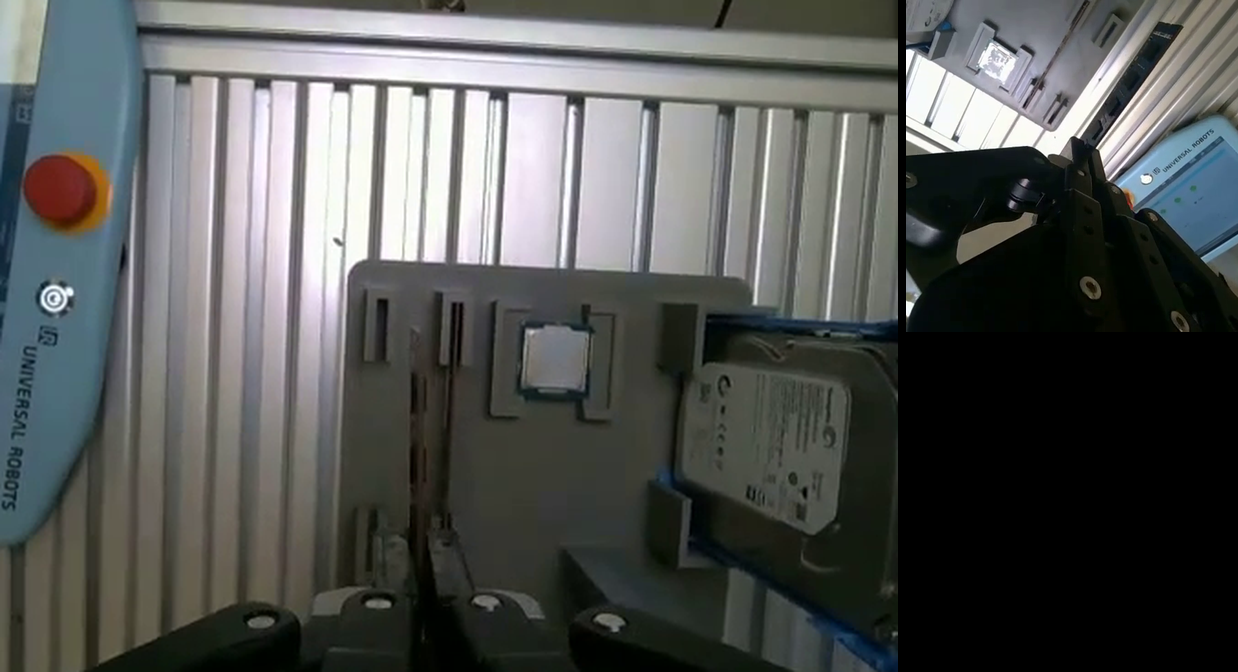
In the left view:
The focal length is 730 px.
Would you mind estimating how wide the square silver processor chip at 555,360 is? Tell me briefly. Close to 0.033 meters.
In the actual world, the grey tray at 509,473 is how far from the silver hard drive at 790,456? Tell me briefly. Estimated: 0.131 meters.
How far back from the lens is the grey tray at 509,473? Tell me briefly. Looks like 0.372 meters.
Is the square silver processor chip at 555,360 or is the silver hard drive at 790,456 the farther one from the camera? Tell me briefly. The square silver processor chip is deeper.
